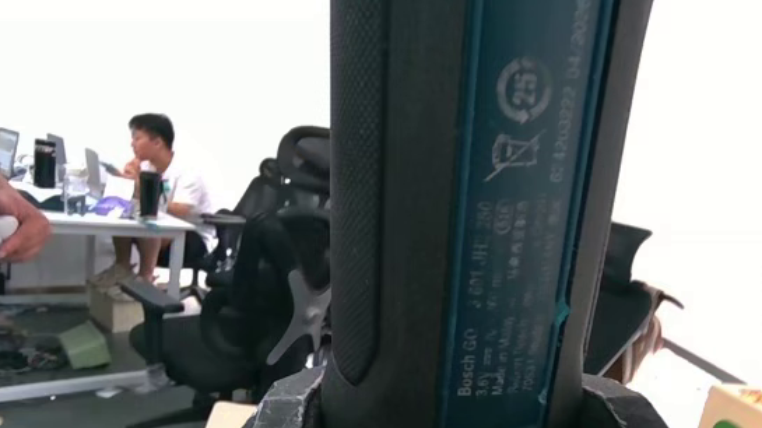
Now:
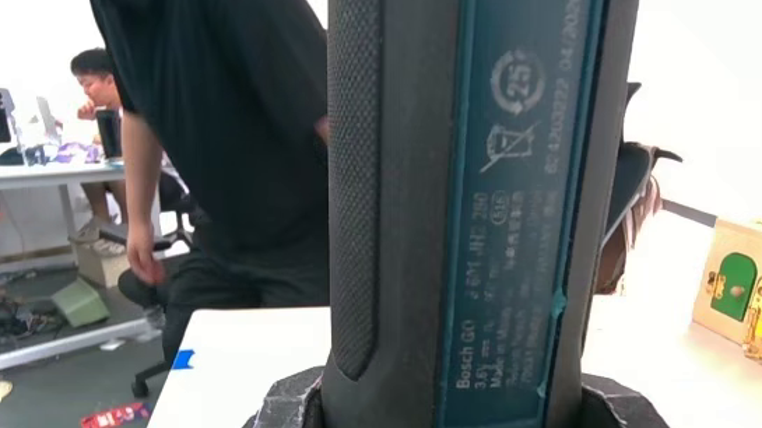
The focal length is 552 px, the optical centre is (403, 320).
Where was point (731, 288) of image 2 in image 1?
out of view
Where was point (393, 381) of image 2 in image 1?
on the gripper
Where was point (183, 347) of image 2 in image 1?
out of view
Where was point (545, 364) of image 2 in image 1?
on the gripper
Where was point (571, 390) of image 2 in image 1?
on the gripper
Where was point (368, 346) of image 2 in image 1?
on the gripper
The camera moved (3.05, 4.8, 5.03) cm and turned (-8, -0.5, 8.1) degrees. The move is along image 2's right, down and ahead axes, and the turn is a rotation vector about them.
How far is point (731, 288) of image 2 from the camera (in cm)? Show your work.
Match in image 1: out of view, so can't triangulate
Depth ≈ 62.2 cm
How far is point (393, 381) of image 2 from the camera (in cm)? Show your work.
Match in image 1: it moves with the camera, so can't triangulate
Depth ≈ 6.6 cm
